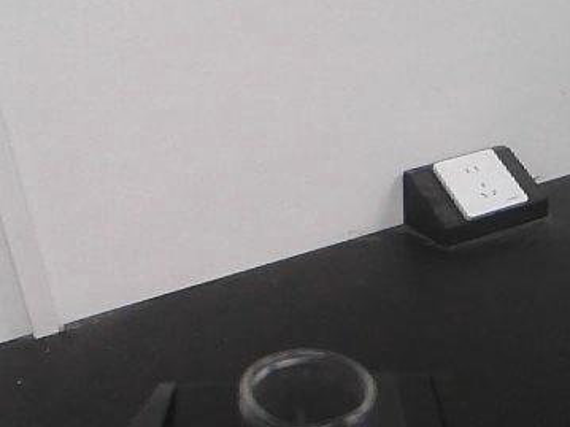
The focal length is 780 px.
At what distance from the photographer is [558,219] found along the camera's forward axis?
91.0 centimetres

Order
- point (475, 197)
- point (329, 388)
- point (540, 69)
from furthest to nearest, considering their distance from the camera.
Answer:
point (540, 69) → point (475, 197) → point (329, 388)

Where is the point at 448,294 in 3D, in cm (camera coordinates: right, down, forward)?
(16.4, 8.1, 78.0)

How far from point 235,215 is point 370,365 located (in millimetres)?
253

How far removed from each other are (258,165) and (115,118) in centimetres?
16.2

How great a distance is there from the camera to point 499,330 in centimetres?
70.7

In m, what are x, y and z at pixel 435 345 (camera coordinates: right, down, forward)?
(0.136, 0.118, 0.696)

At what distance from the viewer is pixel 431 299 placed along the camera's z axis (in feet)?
2.536

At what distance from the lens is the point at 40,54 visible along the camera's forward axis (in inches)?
28.29

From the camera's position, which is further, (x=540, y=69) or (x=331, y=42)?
(x=540, y=69)

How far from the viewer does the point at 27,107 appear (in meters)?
0.728

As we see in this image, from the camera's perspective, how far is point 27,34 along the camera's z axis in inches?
27.89

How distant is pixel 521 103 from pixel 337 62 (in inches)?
10.43

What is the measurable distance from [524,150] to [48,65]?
586mm

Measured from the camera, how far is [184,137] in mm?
801

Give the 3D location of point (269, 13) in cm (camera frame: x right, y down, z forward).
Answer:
(-1.5, -20.1, 79.6)

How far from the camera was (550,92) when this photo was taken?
0.978m

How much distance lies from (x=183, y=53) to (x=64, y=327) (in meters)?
0.301

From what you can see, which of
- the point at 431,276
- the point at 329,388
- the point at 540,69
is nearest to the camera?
the point at 329,388

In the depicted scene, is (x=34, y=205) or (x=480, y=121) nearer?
(x=34, y=205)

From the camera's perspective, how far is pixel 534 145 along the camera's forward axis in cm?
99.5

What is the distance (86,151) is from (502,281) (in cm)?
43.2

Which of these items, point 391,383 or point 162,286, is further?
point 162,286
